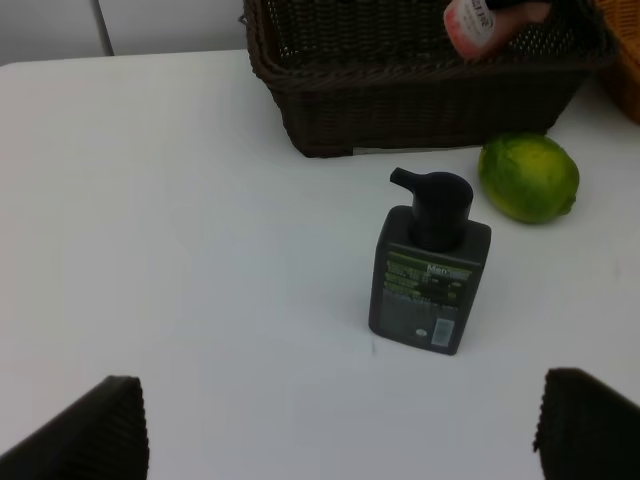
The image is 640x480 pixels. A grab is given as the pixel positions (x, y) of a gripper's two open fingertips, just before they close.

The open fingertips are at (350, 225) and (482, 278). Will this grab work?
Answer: No

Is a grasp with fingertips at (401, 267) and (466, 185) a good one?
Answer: Yes

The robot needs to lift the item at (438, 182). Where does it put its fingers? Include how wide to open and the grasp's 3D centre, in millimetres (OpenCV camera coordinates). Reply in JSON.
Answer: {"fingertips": [[367, 202], [495, 255]], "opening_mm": 80, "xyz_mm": [60, -9, 352]}

